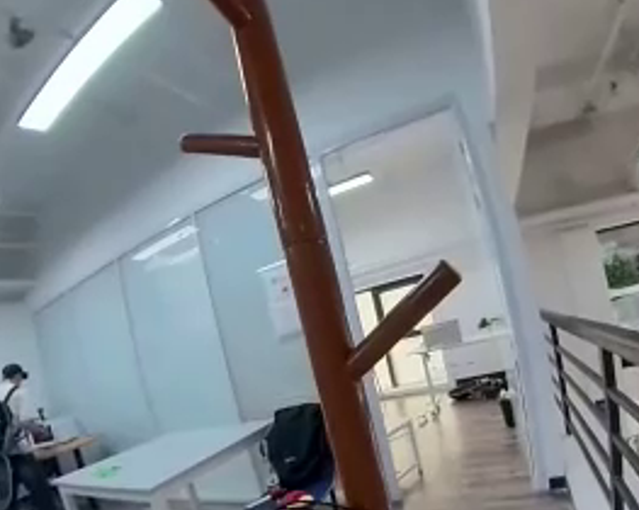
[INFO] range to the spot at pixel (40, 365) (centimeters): 424
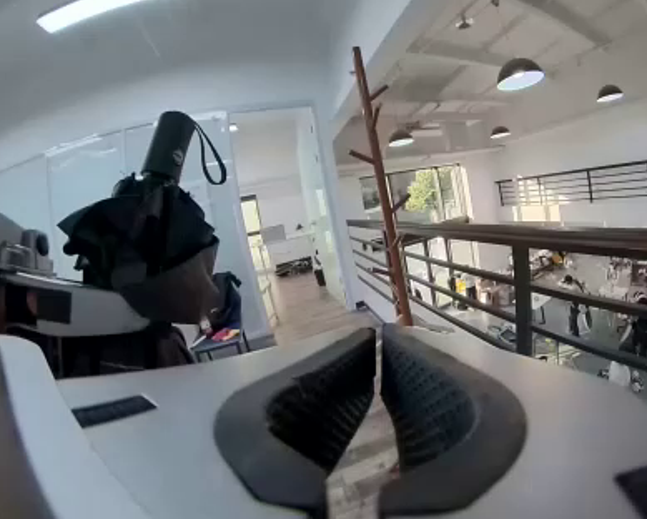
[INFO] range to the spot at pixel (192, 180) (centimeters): 255
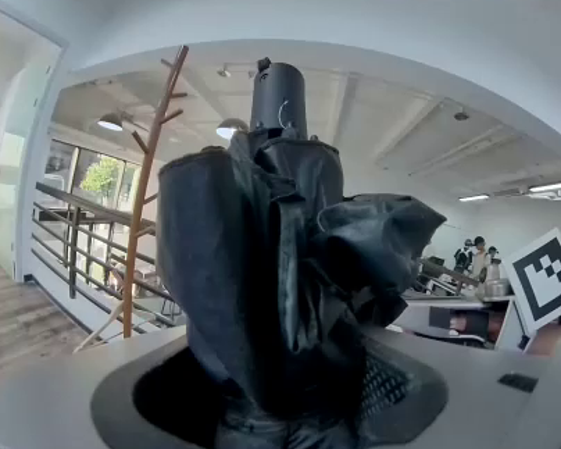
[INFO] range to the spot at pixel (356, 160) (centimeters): 584
